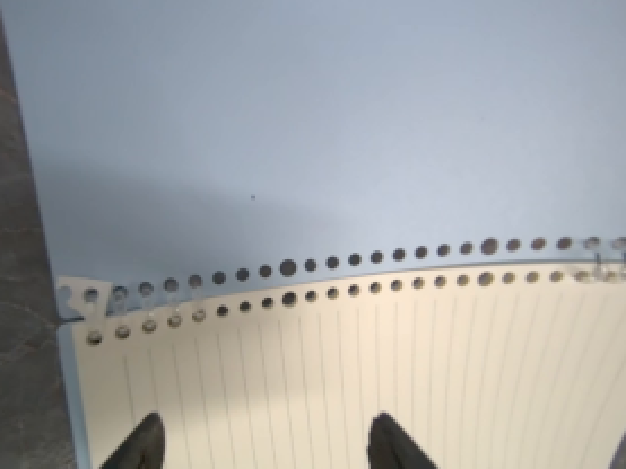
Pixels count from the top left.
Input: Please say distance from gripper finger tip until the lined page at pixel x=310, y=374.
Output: 5.2 cm
